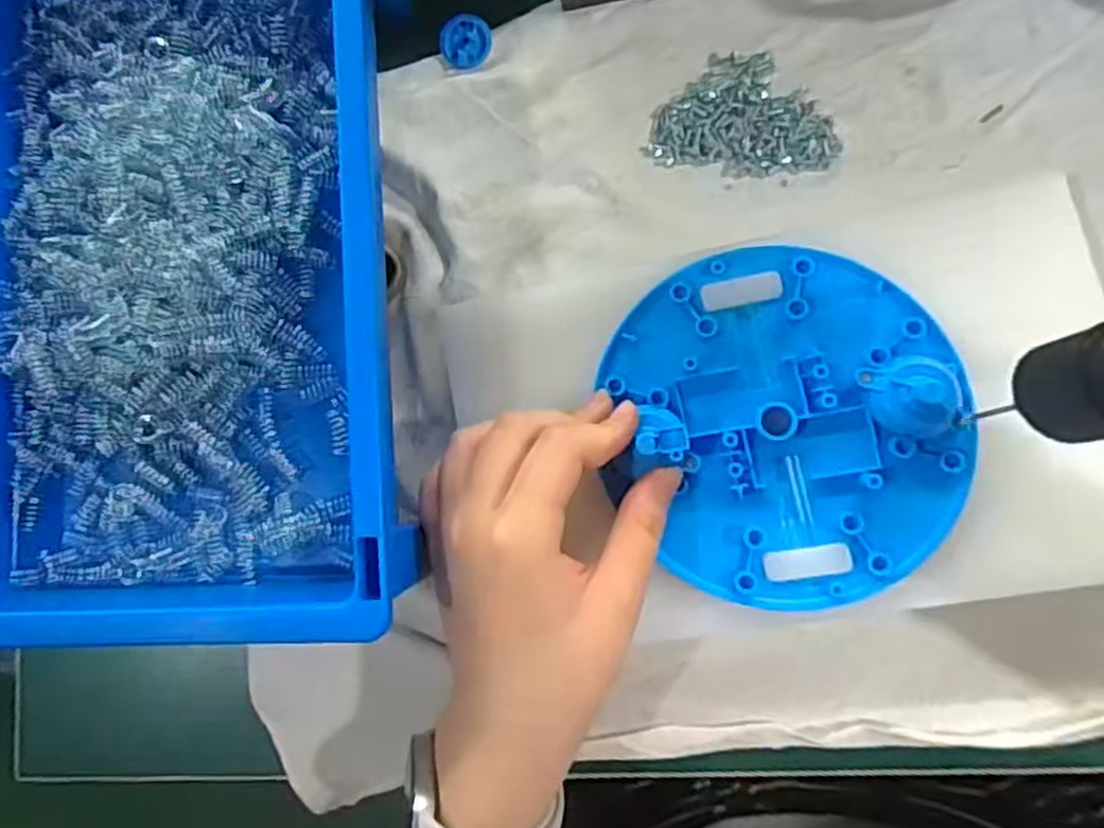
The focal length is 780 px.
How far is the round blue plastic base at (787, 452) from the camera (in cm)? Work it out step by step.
Endpoints: (598, 390), (971, 390)
Actual size ≈ 14.2 cm
Apparent size = 971 − 598 = 373 px
Depth = focal length × actual size ÷ apparent size = 780 × 14.2 ÷ 373 = 29.7 cm
